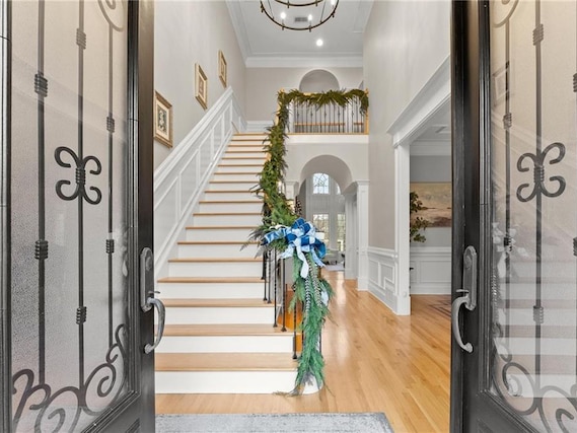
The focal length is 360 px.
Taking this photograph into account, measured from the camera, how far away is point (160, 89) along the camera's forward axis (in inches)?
158

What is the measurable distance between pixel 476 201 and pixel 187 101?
4.64 metres

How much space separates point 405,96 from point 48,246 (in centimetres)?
480

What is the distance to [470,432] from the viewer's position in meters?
1.22

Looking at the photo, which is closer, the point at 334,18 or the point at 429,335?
the point at 429,335

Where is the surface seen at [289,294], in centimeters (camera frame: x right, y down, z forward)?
(2, 138, 632)

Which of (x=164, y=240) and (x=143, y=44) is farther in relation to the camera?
(x=164, y=240)

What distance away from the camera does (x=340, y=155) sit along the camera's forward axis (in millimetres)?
7432

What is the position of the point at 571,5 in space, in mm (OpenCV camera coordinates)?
(686, -511, 850)

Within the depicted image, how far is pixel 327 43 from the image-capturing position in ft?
31.0

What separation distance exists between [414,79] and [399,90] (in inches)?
31.3

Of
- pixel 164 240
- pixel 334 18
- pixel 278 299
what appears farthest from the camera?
pixel 334 18

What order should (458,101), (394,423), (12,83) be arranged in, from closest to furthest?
(12,83)
(458,101)
(394,423)

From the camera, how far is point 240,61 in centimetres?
953

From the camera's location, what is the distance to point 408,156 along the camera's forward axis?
208 inches

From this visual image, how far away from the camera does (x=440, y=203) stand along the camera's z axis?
7.29m

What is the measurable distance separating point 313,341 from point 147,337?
4.97 ft

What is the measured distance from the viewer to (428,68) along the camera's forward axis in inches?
152

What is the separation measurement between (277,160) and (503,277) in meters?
2.96

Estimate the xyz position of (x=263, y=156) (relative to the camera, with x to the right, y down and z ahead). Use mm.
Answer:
(-474, -1134, 6795)

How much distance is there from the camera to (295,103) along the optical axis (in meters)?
7.87

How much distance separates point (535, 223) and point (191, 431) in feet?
7.13

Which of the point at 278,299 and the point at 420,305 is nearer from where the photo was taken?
the point at 278,299
